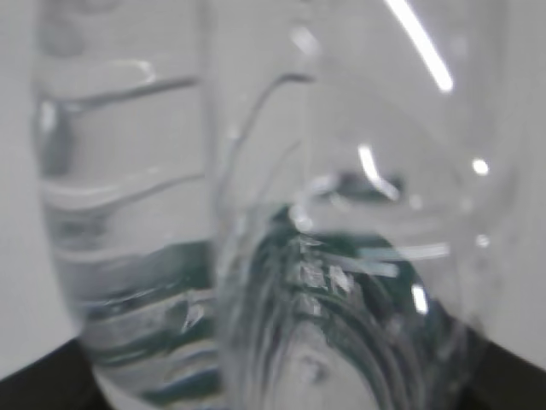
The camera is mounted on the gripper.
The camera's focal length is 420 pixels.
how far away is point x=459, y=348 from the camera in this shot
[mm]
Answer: ~76 mm
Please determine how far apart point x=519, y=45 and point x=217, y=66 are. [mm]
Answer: ~240 mm
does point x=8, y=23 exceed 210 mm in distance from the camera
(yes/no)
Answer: yes
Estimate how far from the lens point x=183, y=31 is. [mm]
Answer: ~320 mm
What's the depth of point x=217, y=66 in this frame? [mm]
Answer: ~320 mm
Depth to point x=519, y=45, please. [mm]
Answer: ~336 mm
